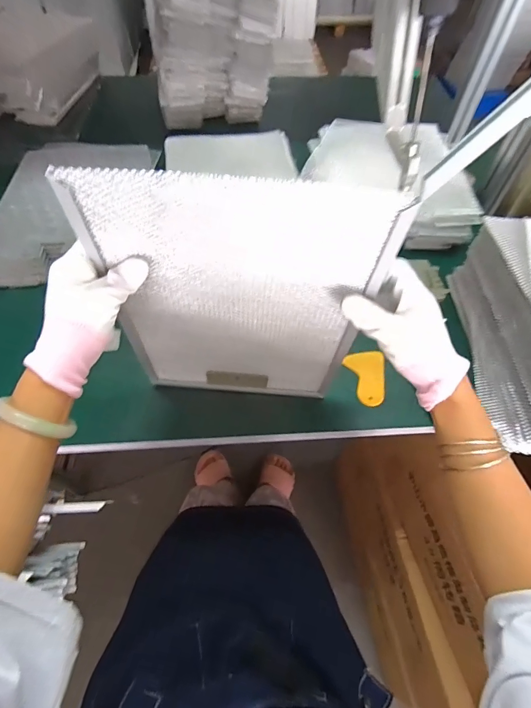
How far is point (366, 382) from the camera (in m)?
0.543
